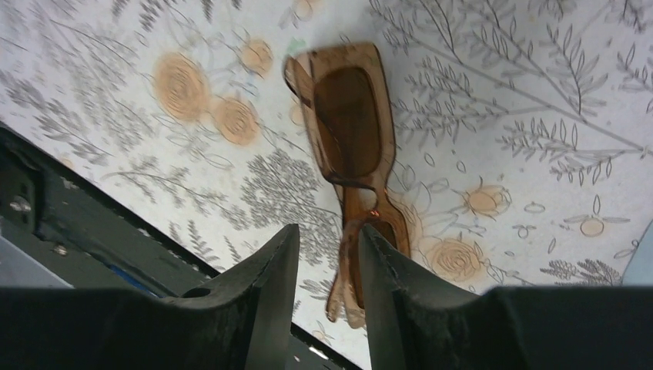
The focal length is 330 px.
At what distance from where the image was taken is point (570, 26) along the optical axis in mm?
129

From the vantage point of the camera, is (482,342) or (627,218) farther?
(627,218)

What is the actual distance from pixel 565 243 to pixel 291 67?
16.1 centimetres

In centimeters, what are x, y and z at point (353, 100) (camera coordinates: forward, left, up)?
(16.1, -1.1, 4.3)

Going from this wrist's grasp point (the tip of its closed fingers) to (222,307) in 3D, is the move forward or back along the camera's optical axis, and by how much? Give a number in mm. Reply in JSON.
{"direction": "back", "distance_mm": 94}

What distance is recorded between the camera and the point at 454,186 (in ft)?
0.549

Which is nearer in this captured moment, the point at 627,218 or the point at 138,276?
the point at 627,218

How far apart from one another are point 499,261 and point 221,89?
180 mm

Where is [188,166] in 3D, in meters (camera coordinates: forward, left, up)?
(0.220, 0.094, 0.015)

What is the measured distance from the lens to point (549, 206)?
0.156 metres

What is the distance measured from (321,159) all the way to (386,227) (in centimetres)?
5.1

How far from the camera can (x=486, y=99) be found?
148 mm

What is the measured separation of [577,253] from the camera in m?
0.160

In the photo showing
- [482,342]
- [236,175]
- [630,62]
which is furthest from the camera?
[236,175]

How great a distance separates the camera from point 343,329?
22.9 centimetres

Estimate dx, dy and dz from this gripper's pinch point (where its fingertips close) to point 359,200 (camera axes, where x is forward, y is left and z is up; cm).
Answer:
(2.9, -1.6, 1.2)

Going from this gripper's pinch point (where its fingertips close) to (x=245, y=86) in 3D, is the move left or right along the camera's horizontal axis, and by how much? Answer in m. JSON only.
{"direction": "left", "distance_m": 0.046}

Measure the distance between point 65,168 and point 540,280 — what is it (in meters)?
0.342

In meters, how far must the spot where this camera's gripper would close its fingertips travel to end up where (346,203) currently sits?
0.035

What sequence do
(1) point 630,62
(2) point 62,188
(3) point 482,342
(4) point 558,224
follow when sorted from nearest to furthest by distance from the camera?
(3) point 482,342
(1) point 630,62
(4) point 558,224
(2) point 62,188

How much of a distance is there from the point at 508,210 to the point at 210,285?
0.144m

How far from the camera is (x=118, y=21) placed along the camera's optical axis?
197mm

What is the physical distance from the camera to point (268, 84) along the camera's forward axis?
7.10 inches

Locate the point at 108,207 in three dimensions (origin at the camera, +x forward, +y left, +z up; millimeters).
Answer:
(263, 176, -15)

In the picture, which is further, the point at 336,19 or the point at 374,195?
the point at 374,195

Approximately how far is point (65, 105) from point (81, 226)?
0.346 feet

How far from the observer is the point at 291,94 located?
178 millimetres
